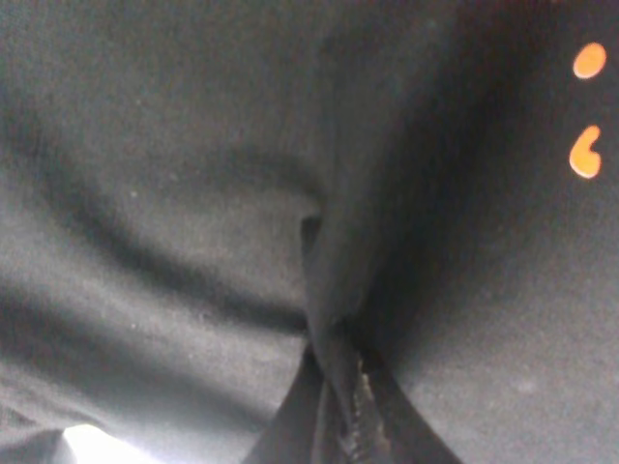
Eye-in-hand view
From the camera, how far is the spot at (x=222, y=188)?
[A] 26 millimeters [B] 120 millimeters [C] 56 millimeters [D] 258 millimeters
[B] 120 millimeters

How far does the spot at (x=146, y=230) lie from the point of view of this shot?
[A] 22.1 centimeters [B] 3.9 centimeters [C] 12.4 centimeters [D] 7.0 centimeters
[C] 12.4 centimeters

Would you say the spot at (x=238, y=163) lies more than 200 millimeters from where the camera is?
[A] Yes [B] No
[B] No

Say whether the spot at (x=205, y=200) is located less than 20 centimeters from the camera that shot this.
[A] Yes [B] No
[A] Yes

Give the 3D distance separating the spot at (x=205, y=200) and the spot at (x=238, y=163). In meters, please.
0.011 meters.

